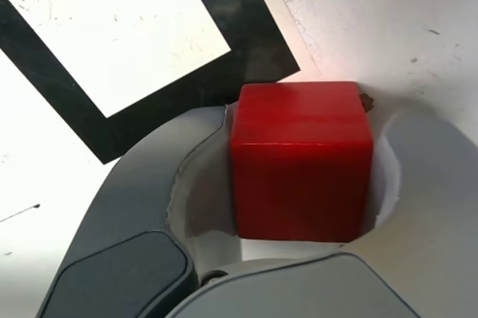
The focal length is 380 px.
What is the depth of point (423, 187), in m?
0.075
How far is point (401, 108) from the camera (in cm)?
13.6
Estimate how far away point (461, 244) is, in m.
0.062
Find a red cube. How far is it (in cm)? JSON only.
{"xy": [302, 135], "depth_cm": 10.5}
